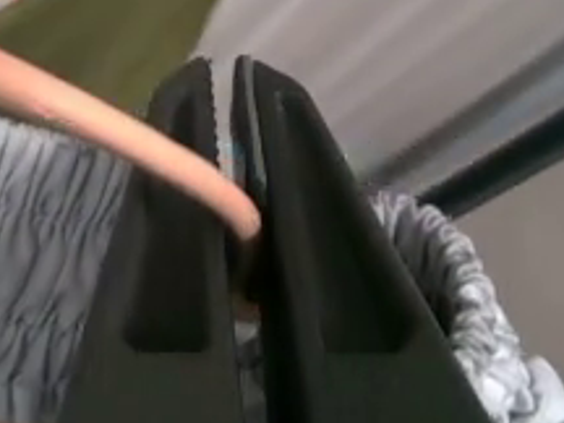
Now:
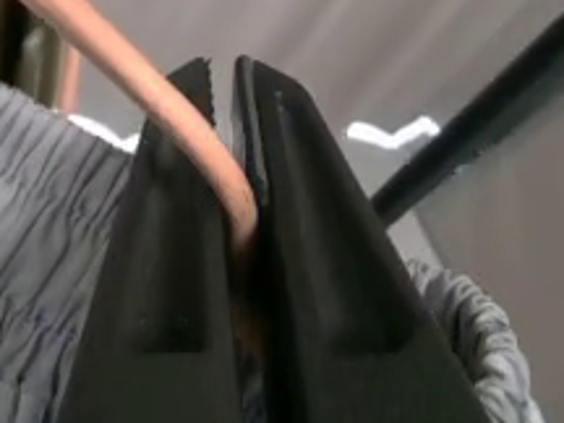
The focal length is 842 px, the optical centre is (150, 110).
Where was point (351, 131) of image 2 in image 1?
hidden
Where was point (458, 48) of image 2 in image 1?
[376, 90]
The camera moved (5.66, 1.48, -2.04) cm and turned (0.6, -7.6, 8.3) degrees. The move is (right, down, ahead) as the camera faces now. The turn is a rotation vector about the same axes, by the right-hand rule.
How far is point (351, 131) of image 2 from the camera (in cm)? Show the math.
Match in image 1: hidden, so can't triangulate
Estimated depth ≈ 161.3 cm
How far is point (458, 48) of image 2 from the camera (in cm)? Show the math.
Match in image 1: (376, 90)
Lens distortion: small
With the camera's turn undone = (376, 90) rotated by (-0.6, 7.6, -8.3) degrees = (495, 56)
Disparity in x = 495 - 458 = 37 px
Pixels from centre = 495 - 150 = 345 px
Depth = (focal length · move right - pixels from centre · move ahead) / disparity = (842 · 5.66 - 345 · (-2.04)) / 37 = (4765.72 - (-703.8)) / 37 = 5469.52 / 37 = 147.8 cm
